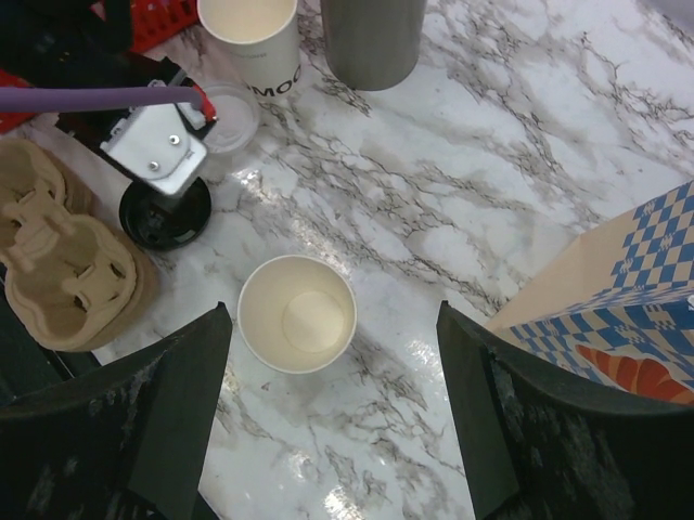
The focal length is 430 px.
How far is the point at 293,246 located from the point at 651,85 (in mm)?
428

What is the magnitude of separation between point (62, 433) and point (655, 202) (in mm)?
365

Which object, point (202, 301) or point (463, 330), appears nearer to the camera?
point (463, 330)

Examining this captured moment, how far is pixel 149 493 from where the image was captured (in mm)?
90

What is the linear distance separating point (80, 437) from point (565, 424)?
0.246 feet

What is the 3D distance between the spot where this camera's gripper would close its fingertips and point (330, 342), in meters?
0.274

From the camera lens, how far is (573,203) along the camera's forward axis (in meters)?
0.437

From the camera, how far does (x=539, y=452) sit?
7.1cm

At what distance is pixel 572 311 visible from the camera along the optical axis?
0.235m

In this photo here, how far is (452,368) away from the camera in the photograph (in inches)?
5.05

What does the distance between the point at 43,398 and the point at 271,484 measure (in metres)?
0.364

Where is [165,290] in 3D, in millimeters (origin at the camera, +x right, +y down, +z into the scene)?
(-188, 29, 433)

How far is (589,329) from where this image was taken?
0.214 m

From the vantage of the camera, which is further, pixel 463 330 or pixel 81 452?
pixel 463 330

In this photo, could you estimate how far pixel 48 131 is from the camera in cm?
47.4

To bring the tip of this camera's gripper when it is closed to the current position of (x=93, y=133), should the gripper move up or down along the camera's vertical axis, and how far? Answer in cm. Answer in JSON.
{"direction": "up", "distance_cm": 11.0}

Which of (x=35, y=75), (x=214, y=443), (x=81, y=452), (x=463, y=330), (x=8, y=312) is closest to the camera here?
(x=81, y=452)

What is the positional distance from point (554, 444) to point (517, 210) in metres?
0.406

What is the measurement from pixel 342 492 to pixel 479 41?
496 mm

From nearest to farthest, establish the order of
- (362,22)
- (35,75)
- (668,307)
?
(668,307) → (35,75) → (362,22)

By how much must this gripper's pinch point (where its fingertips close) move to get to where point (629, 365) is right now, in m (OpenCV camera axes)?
(0.144, 0.031, 0.058)

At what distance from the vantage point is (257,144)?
46.3cm

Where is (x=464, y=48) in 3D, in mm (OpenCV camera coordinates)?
(130, -243, 478)

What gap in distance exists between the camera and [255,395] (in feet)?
1.341

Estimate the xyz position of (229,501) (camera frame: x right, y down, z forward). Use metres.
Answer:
(-0.112, 0.221, 0.391)

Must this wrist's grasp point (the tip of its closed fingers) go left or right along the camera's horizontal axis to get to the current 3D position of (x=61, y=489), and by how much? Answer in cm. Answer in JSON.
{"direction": "left", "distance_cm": 3.8}

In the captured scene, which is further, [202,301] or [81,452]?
[202,301]
